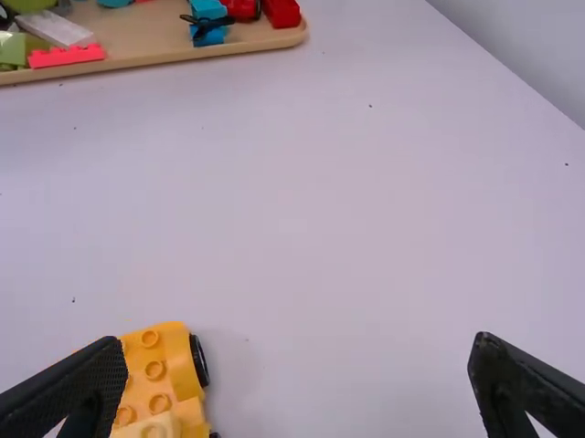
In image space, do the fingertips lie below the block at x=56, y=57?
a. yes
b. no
a

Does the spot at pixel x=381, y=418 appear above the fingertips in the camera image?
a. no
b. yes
a

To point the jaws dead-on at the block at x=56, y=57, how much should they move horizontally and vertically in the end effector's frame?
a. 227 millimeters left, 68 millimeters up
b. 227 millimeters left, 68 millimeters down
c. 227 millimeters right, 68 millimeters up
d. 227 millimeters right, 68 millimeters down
a

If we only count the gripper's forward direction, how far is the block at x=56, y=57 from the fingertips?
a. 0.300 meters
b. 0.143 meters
a

